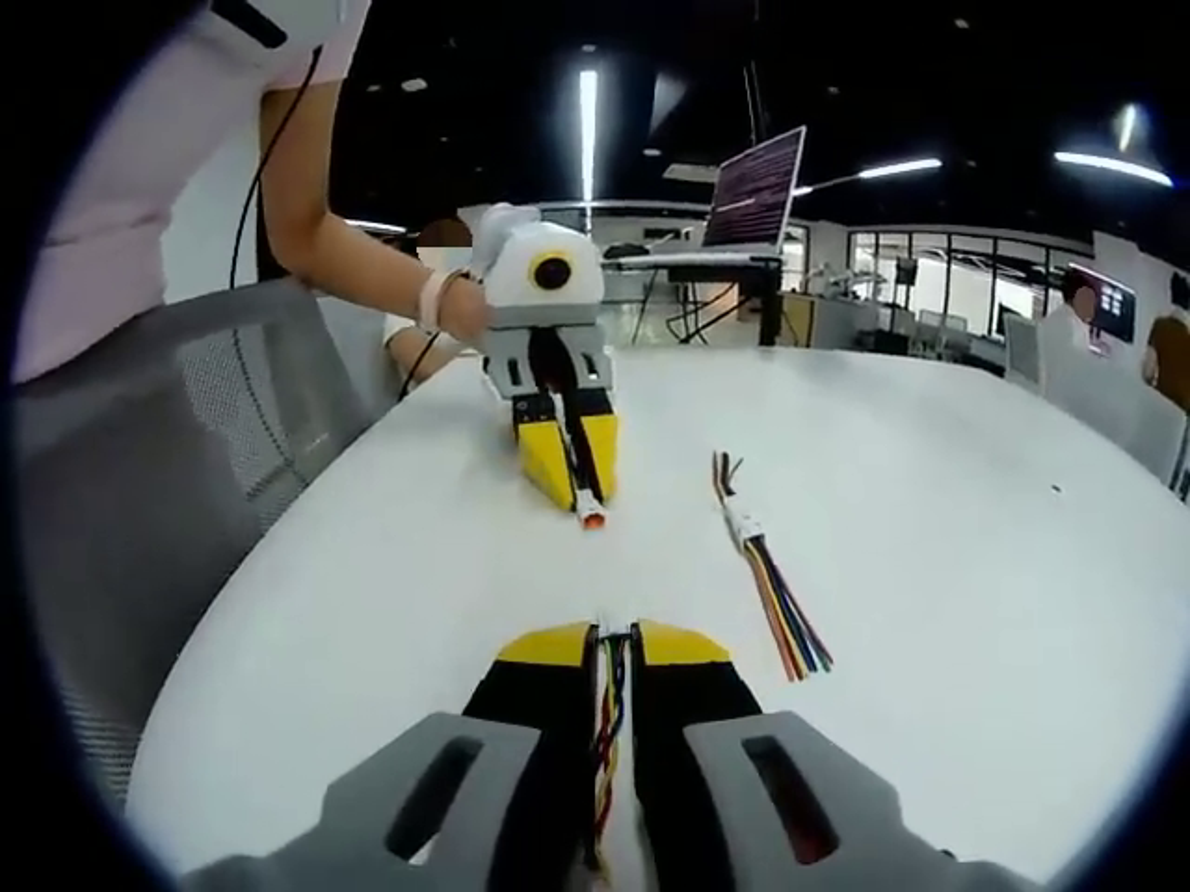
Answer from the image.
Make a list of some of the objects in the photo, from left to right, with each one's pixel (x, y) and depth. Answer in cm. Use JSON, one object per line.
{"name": "black desk", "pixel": [742, 277], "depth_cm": 55.4}
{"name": "laptop", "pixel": [752, 199], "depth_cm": 57.3}

